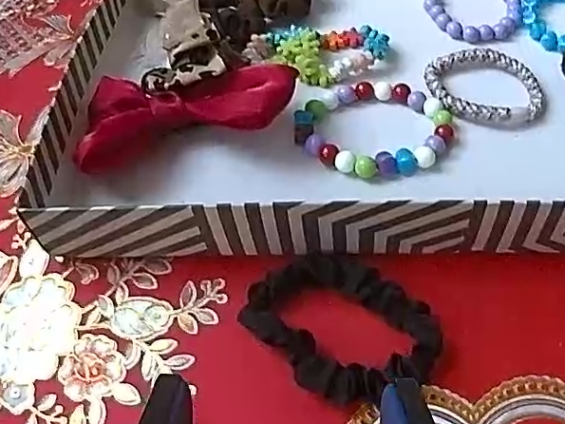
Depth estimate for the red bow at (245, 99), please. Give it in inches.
9.8 inches.
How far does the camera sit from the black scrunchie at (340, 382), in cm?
20.1 centimeters.
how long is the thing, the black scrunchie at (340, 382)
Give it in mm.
74 millimeters.
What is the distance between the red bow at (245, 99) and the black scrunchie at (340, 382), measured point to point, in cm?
12.7 centimeters.
